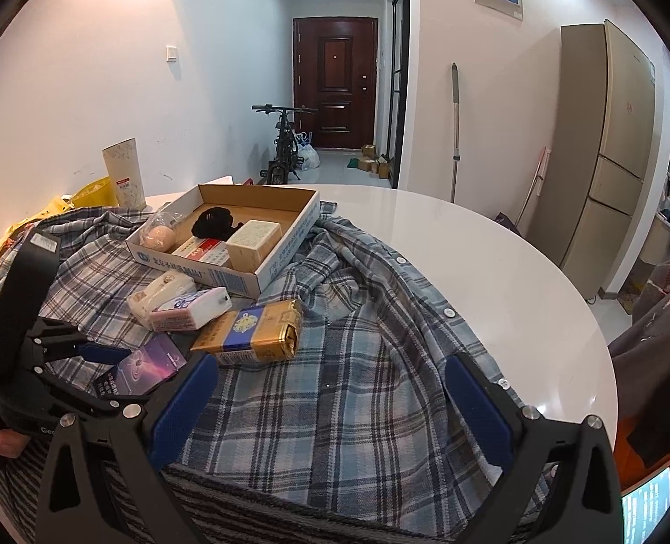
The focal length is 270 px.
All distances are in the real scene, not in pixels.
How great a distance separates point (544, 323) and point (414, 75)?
1.45 metres

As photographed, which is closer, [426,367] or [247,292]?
[426,367]

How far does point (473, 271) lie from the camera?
336 mm

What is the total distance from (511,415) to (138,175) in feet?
2.21

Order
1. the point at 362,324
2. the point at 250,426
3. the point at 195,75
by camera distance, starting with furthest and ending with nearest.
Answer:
1. the point at 195,75
2. the point at 362,324
3. the point at 250,426

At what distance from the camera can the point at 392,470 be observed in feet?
0.48

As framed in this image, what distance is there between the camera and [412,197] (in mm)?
528

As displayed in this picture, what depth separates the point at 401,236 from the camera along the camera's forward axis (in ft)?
1.32

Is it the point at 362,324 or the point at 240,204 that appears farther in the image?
the point at 240,204

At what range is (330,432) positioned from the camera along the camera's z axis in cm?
16.5

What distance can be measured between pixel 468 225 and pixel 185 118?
151.6cm

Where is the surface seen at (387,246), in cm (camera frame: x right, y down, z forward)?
(7.1, -3.4, 36.7)

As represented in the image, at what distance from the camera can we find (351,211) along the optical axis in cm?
46.5

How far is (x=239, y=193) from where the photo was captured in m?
0.42

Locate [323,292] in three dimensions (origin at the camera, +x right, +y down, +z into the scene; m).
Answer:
(-0.012, 0.020, 0.269)

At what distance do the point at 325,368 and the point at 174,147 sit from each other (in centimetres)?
146.2

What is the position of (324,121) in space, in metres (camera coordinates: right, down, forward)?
(-0.142, -2.258, 3.628)

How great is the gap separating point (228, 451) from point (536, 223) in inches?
76.90

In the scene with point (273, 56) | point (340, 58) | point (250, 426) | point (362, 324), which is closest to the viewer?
point (250, 426)

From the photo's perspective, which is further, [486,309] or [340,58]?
[340,58]

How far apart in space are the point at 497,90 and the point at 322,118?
305.1cm

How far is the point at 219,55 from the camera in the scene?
4.254 feet

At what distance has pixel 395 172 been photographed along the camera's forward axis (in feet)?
8.25
